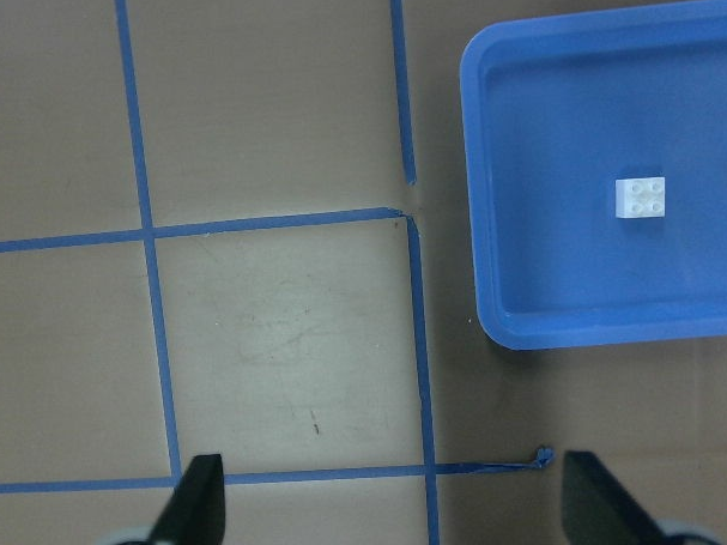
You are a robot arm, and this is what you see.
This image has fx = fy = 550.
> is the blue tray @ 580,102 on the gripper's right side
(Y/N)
Y
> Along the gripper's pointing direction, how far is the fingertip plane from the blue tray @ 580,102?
roughly 13 inches
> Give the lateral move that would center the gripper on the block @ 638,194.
right: 9 inches
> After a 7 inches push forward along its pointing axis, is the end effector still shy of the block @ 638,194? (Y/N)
Y
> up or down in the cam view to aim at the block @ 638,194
up
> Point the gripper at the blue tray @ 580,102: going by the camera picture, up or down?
up
